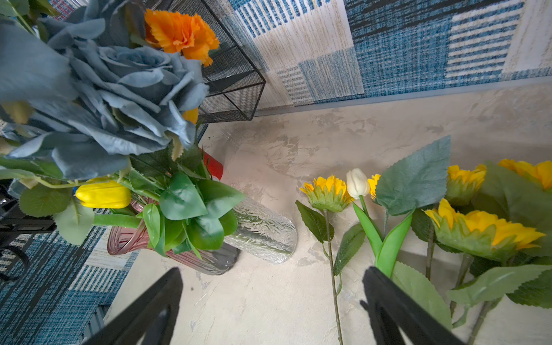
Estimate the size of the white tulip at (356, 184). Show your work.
Physical span ≈ 4.1 cm
Edge pixels: (353, 168), (359, 195)
Span in the image = √((359 − 353)² + (195 − 168)²) = 28 px
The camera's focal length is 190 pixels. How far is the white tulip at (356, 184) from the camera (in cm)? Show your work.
Depth = focal length × physical span / span in the image = 190 × 4.1 / 28 = 27.8 cm
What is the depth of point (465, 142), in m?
0.29
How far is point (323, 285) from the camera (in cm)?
31.1
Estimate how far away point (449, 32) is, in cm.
30.2
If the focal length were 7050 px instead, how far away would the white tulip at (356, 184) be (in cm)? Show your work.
Depth = focal length × physical span / span in the image = 7050 × 4.1 / 28 = 1032.3 cm
